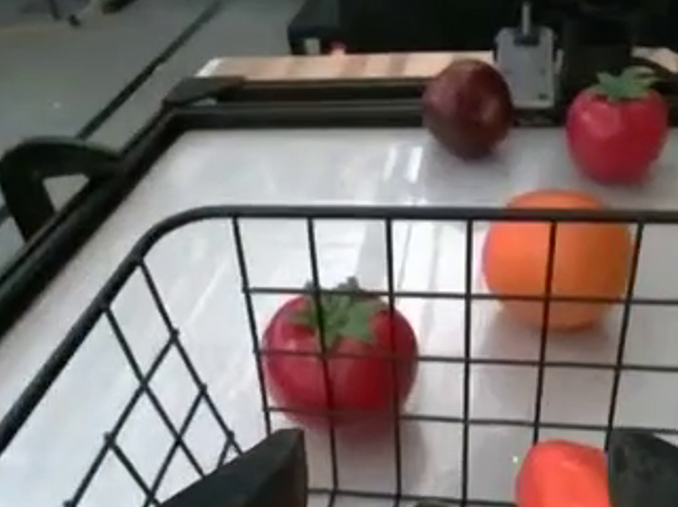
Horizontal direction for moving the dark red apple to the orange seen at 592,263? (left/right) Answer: right
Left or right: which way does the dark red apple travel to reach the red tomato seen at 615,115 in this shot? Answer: right
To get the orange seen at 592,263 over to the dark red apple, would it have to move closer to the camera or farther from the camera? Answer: farther
